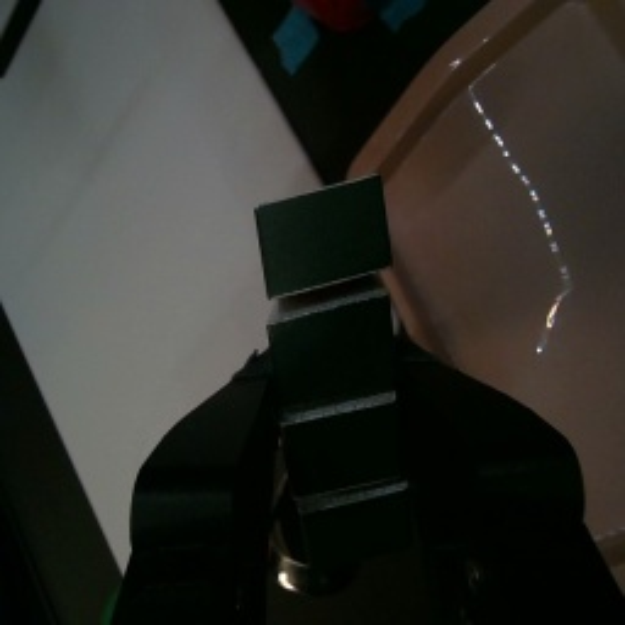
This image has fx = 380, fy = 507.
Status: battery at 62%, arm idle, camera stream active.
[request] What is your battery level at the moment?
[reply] 62%
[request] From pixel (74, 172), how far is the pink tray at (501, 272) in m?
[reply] 0.32 meters
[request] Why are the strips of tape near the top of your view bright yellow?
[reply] The strips of tape near the top are blue, not yellow.
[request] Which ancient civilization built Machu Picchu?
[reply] The Inca
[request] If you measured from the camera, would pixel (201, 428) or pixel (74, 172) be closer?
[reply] Pixel (201, 428)
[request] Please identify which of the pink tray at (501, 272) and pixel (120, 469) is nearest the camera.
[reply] The pink tray at (501, 272)
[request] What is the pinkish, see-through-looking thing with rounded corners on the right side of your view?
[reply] A plastic bin or tray
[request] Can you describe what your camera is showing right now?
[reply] The view is dim, with dark gripper fingers reaching in from the bottom around a stepped row of dark green, flat-faced blocks. A white surface lies to the left and a pinkish plastic container is on the right. Near the top there is a bit of something red beside blue tape on a dark surface.
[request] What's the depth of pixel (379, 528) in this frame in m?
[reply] 0.11 meters
